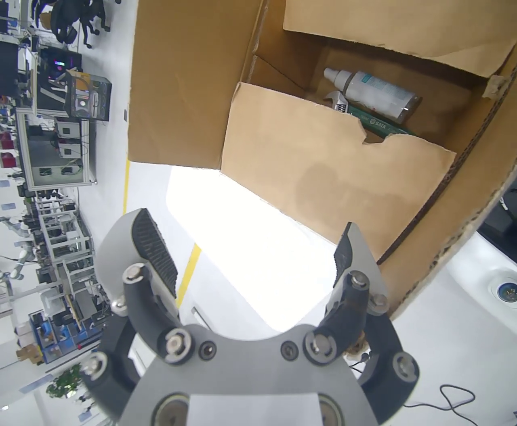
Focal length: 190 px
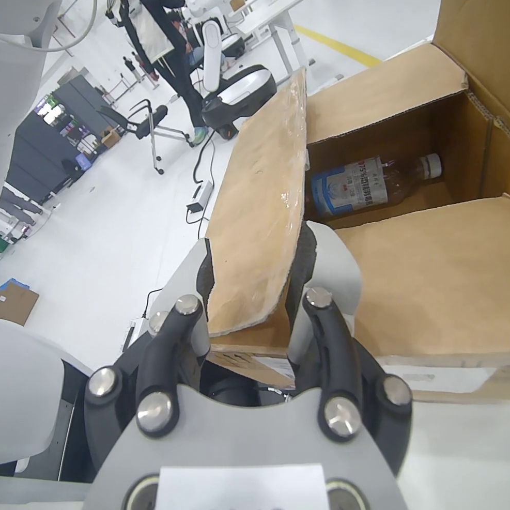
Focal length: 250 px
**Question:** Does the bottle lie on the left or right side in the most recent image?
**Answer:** right

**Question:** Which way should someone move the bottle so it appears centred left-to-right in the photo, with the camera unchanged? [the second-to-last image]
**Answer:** left

